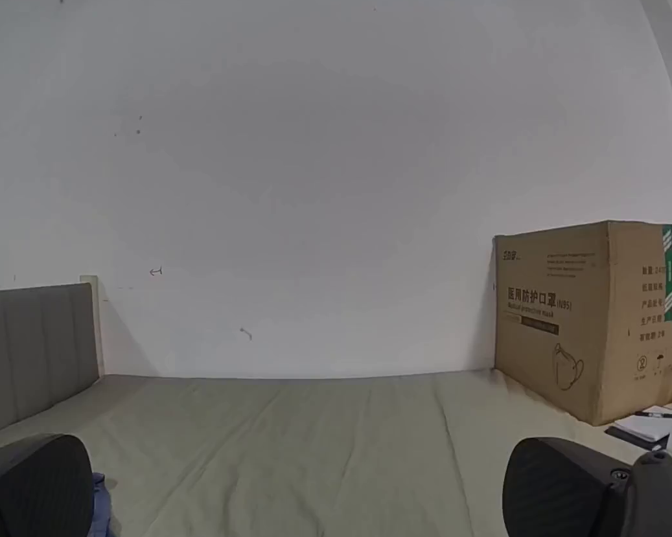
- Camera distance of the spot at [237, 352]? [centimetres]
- 126.6 centimetres or so.
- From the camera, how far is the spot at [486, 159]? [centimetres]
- That's 132.5 centimetres.
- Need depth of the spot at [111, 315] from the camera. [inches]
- 48.2 inches, roughly.
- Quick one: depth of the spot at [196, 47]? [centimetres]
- The spot at [196, 47] sits about 123.6 centimetres away.
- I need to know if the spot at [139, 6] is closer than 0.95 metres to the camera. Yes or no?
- no
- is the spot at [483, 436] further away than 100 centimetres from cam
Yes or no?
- no
